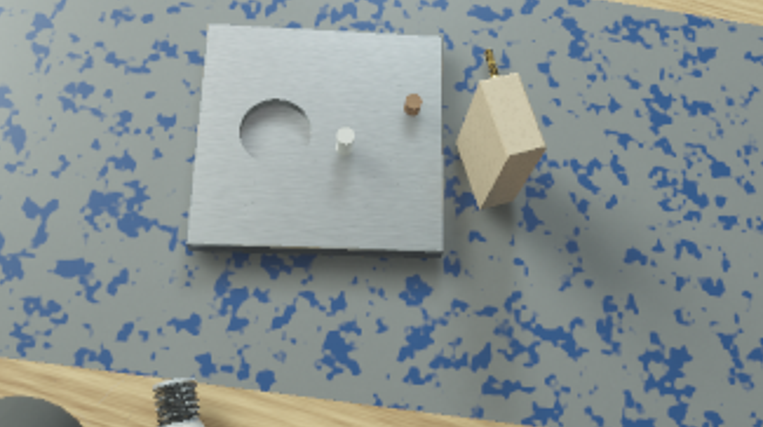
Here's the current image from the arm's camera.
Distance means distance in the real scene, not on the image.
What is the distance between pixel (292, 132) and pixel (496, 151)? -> 3.8 inches
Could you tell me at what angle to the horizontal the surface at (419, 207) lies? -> 0 deg
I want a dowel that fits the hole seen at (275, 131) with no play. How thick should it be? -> 1.2 inches
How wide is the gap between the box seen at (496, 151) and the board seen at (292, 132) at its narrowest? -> 0.3 inches
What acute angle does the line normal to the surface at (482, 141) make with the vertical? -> 90 deg
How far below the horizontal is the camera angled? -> 72 deg
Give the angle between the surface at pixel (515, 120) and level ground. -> 0 deg
